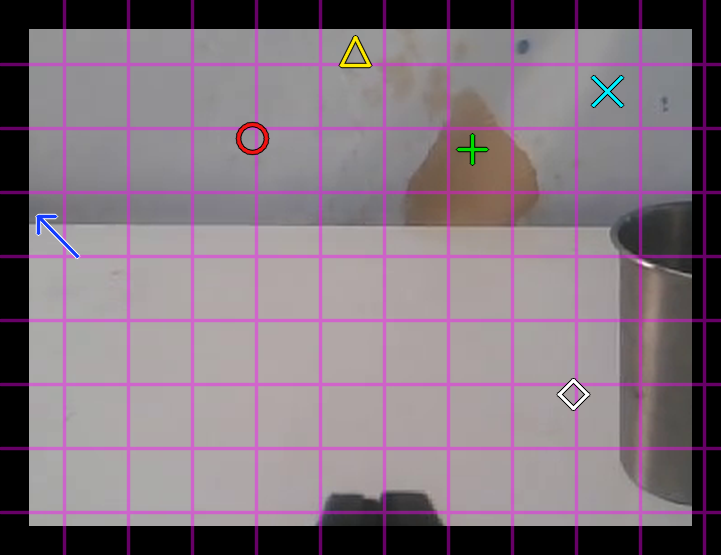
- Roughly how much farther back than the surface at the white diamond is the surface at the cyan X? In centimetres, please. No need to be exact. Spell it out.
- twenty-one centimetres
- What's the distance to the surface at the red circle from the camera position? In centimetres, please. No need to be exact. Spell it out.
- seventy-six centimetres
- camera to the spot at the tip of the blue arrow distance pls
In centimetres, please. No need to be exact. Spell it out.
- eighty-one centimetres
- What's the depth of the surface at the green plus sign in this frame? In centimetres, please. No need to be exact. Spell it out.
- seventy-four centimetres
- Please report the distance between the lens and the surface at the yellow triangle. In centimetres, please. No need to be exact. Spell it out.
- seventy-two centimetres
